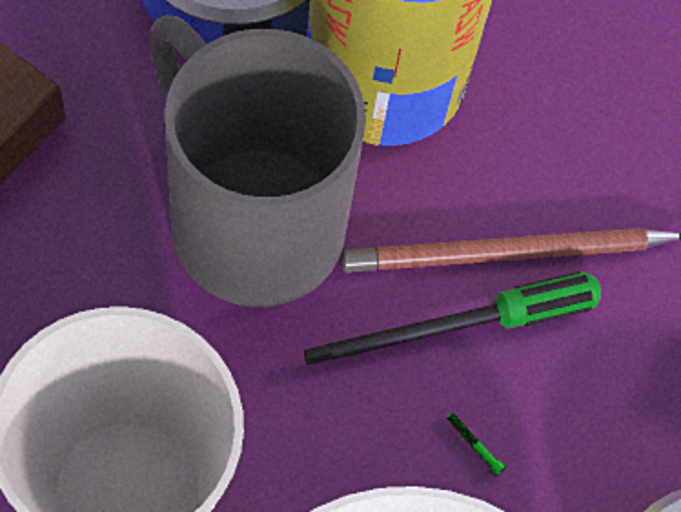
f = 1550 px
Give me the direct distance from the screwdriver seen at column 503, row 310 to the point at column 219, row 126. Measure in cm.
13.4

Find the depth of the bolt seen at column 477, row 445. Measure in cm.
59.9

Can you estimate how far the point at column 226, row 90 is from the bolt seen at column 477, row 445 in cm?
16.7

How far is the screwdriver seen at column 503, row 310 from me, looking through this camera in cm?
61.4

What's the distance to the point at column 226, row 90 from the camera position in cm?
59.4

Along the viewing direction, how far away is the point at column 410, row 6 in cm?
55.6

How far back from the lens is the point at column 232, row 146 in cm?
63.7

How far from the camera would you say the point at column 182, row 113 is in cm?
57.7

